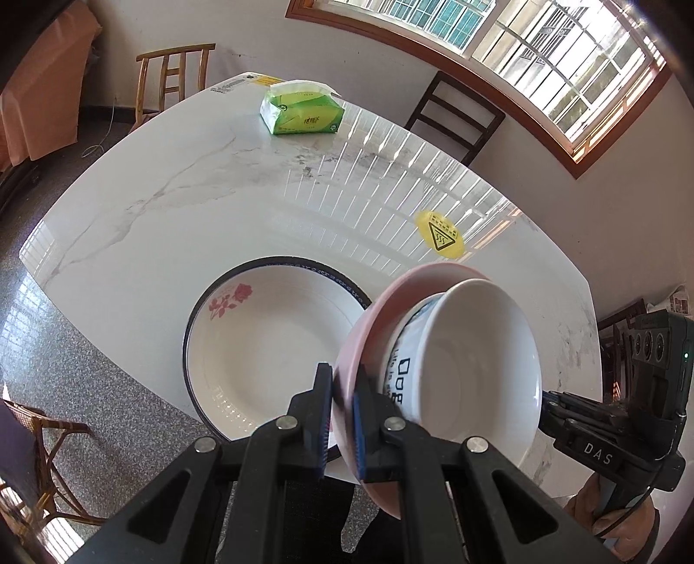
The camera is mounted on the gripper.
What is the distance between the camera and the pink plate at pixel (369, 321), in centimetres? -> Approx. 11.0 centimetres
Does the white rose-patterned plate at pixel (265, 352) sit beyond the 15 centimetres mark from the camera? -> Yes
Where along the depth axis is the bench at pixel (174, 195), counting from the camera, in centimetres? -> Approx. 28.8 centimetres
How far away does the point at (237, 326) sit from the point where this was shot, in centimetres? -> Approx. 23.5 centimetres
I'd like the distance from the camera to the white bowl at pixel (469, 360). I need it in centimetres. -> Approx. 16.1 centimetres
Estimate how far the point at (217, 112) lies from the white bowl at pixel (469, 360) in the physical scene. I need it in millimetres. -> Approx. 574 millimetres
